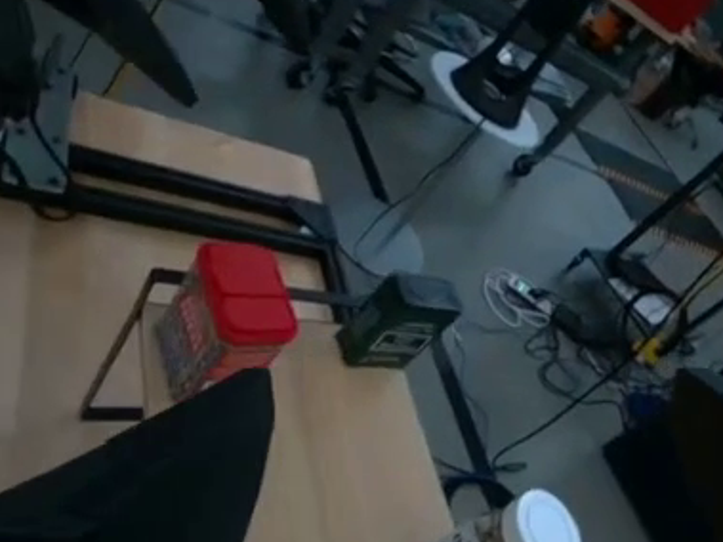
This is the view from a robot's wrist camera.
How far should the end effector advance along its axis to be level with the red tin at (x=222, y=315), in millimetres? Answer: 203
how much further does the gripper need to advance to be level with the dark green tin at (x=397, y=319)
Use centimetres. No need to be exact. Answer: 30
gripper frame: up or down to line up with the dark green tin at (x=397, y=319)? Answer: down
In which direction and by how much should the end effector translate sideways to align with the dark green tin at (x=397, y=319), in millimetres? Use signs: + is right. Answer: -22
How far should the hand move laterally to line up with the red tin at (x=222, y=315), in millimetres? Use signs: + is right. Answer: -110
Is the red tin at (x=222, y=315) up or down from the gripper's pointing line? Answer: down
